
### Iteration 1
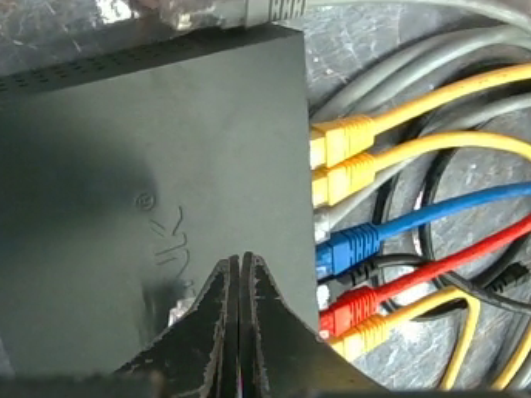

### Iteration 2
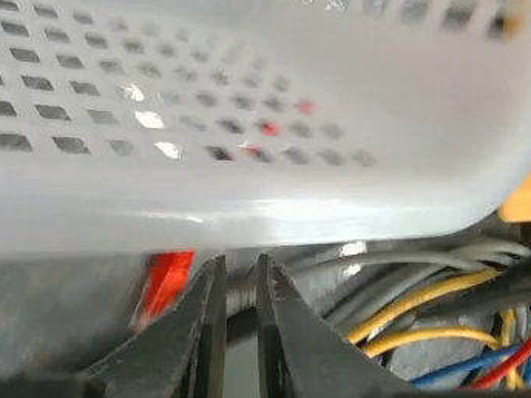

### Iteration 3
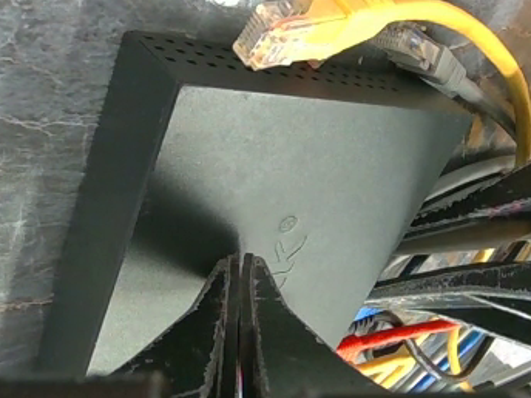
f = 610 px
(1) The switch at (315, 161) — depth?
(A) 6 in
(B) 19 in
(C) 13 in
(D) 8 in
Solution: A
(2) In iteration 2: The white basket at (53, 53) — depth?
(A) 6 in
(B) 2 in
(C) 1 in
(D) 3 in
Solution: A
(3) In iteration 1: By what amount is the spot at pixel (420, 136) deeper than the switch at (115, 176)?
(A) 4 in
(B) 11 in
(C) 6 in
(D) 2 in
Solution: A
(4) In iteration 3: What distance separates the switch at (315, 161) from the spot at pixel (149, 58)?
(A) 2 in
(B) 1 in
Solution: A
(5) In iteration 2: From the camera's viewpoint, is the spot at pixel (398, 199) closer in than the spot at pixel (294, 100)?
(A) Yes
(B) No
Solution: A
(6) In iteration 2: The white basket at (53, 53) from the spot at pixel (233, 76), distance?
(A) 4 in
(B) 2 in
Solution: B
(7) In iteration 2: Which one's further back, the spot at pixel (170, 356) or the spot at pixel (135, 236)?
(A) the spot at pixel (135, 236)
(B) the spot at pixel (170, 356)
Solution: A
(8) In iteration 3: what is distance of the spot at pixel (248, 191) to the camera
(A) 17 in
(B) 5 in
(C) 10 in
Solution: B
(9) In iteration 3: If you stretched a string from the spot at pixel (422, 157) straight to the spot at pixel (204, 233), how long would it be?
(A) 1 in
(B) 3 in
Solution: B
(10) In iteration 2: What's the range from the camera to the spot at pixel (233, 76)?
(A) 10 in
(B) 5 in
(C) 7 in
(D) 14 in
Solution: C
